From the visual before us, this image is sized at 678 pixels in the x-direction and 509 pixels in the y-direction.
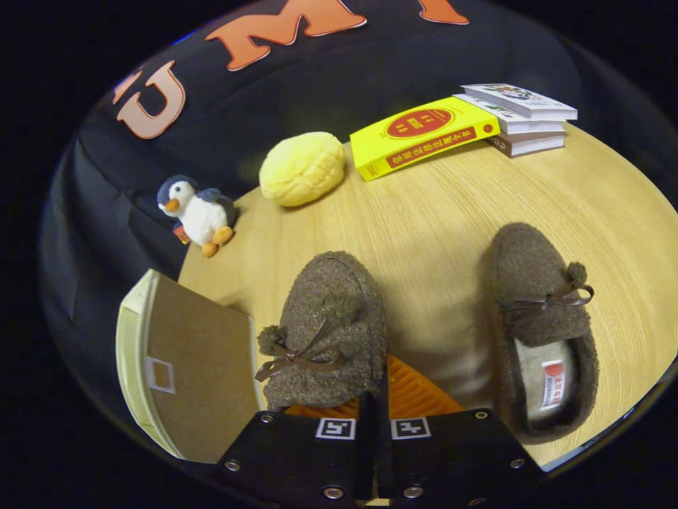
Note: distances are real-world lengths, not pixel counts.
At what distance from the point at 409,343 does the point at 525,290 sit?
0.129 meters

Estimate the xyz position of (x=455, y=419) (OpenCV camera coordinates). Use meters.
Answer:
(0.039, 0.069, 0.055)

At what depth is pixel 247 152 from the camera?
1.876ft

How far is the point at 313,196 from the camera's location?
1.281 feet

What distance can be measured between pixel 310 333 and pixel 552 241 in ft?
0.907

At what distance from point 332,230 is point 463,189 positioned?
20.4 centimetres

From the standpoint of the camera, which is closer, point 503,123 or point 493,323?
point 493,323

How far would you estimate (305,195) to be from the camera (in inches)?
15.03

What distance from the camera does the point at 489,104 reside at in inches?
11.00

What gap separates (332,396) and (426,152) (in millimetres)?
379

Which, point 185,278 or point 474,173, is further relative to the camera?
point 185,278

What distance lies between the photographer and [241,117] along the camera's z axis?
1.546 feet

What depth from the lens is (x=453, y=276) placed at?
22.6 cm

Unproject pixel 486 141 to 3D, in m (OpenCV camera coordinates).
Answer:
(0.254, -0.244, 0.311)

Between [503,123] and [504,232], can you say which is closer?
[504,232]

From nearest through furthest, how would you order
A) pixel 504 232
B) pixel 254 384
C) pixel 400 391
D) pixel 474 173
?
pixel 400 391, pixel 504 232, pixel 254 384, pixel 474 173

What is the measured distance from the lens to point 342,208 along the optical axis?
0.365m

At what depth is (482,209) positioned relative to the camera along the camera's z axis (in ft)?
0.819

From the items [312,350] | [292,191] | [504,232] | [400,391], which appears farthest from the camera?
[292,191]

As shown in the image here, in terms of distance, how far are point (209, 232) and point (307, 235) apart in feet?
0.878

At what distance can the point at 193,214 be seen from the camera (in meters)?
0.440

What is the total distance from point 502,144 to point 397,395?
418 millimetres

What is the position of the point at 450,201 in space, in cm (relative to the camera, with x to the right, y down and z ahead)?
(14.7, -8.5, 28.0)
